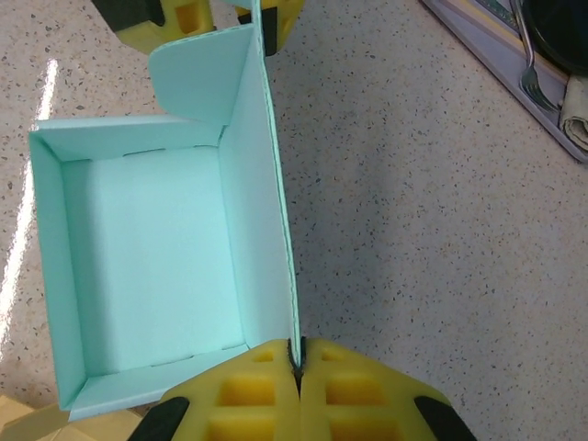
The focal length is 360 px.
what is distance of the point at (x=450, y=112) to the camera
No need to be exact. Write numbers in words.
Fourteen inches.

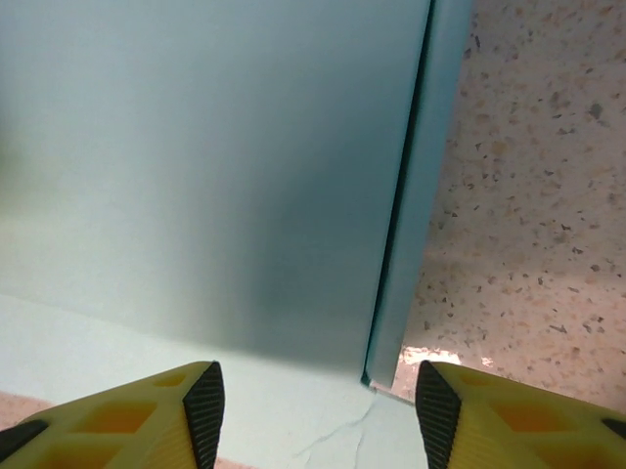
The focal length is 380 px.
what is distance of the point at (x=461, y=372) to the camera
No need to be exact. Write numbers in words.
Three inches.

